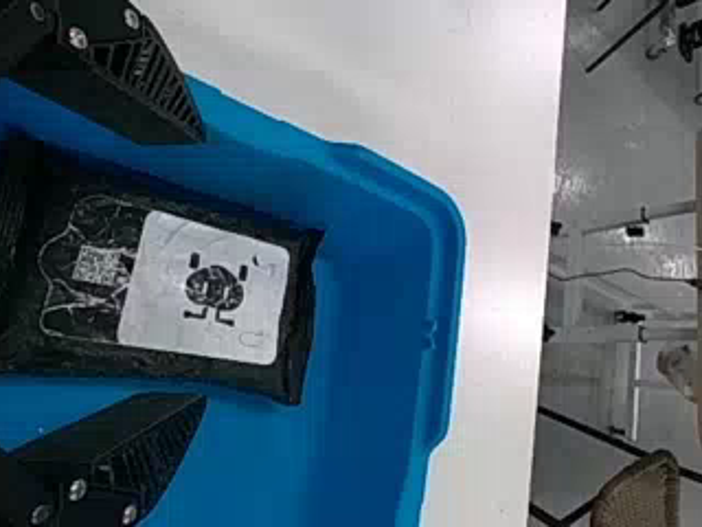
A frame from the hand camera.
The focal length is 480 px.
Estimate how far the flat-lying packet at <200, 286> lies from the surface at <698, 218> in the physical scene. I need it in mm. About 930 mm.
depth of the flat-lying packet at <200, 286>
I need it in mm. About 205 mm.
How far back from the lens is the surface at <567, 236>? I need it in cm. About 115.0 cm.
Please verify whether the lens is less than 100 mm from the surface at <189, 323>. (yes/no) No.
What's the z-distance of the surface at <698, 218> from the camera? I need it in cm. About 82.1 cm.
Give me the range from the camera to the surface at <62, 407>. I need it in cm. About 20.3 cm.
